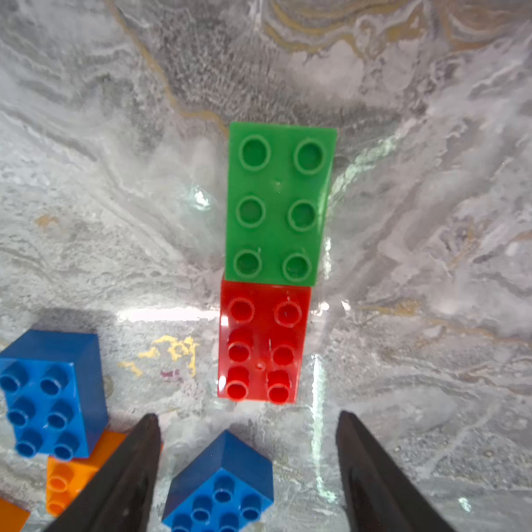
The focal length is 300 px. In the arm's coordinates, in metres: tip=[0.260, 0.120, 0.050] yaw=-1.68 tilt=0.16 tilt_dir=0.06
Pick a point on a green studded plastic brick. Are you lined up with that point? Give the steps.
Green studded plastic brick: pixel (282, 158)
Going straight down, the gripper lands at: (248, 386)
Offset right in the picture ~ 0.009 m
Offset up in the picture ~ 0.076 m
Picture right, in the arm's axes = (cos(yaw), sin(yaw)) = (cos(-1.68), sin(-1.68)) = (-0.109, -0.994)
Picture up, in the arm's axes = (-sin(yaw), cos(yaw)) = (0.994, -0.109)
Move = offset right * picture right + offset up * picture up = 0.009 * (-0.109, -0.994) + 0.076 * (0.994, -0.109) = (0.075, -0.017) m
Target = tip + move = (0.260, 0.120) + (0.075, -0.017) = (0.335, 0.103) m
Distance to move = sqrt(0.075**2 + (-0.017)**2) = 0.077 m
Lined up (within 0.02 m)? 0.077 >= 0.02, so no
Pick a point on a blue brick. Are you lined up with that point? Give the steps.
Blue brick: pixel (48, 366)
Going straight down, the gripper lands at: (248, 386)
Offset right in the picture ~ -0.081 m
Offset up in the picture ~ 0.002 m
Picture right, in the arm's axes = (cos(yaw), sin(yaw)) = (cos(-1.68), sin(-1.68)) = (-0.109, -0.994)
Picture up, in the arm's axes = (-sin(yaw), cos(yaw)) = (0.994, -0.109)
Move = offset right * picture right + offset up * picture up = -0.081 * (-0.109, -0.994) + 0.002 * (0.994, -0.109) = (0.011, 0.080) m
Target = tip + move = (0.260, 0.120) + (0.011, 0.080) = (0.271, 0.200) m
Distance to move = sqrt(0.011**2 + 0.080**2) = 0.081 m
Lined up (within 0.02 m)? 0.081 >= 0.02, so no
